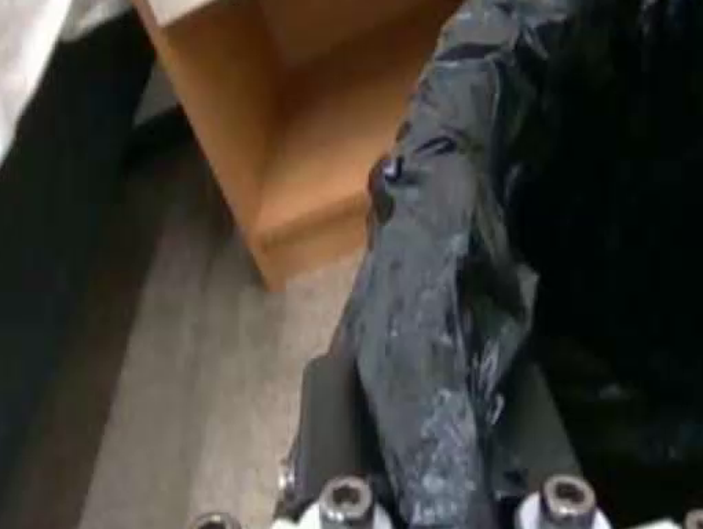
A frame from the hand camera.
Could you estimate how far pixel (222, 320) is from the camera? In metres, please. 0.842 m
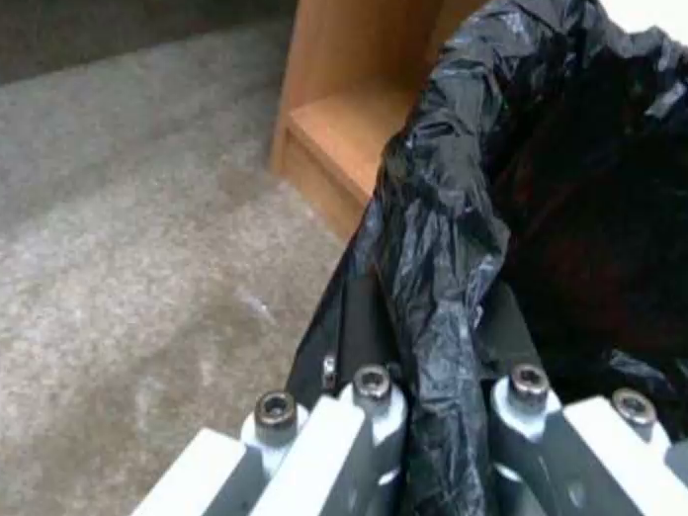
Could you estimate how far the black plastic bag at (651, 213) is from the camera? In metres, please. 0.197 m
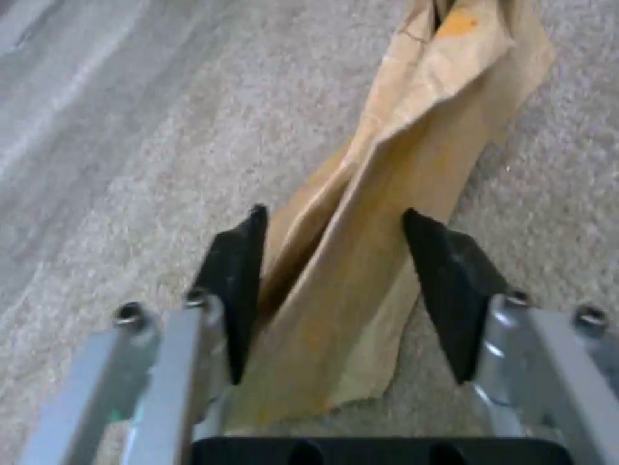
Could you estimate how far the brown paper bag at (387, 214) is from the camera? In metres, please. 0.116 m
